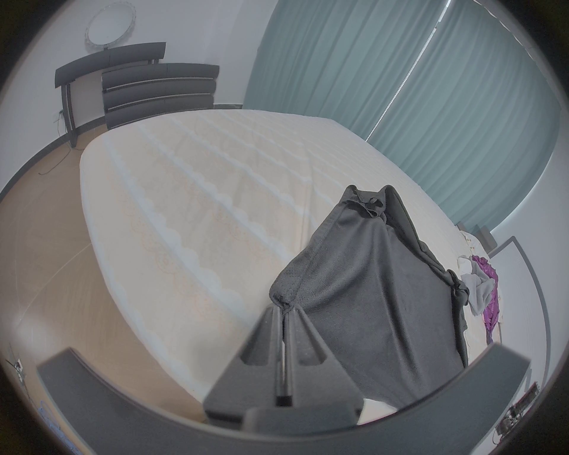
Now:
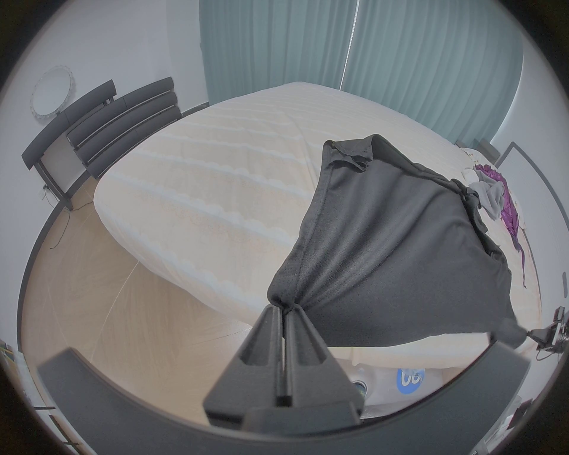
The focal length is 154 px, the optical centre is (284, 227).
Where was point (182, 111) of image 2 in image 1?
[215, 103]
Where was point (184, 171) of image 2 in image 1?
[166, 172]
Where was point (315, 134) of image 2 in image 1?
[326, 181]
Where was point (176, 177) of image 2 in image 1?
[154, 175]
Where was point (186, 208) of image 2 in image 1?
[145, 220]
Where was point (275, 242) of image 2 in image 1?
[225, 310]
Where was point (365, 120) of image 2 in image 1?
[380, 180]
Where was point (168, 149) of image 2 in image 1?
[166, 138]
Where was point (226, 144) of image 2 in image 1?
[226, 158]
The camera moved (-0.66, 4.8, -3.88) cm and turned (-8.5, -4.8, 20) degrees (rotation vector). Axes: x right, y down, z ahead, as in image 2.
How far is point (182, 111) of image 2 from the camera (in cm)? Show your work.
In image 1: (215, 103)
Lens distortion: too large to triangulate
Estimated depth: about 138.3 cm
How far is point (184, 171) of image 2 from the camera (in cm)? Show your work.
In image 1: (166, 172)
Lens distortion: too large to triangulate
Estimated depth: about 22.1 cm
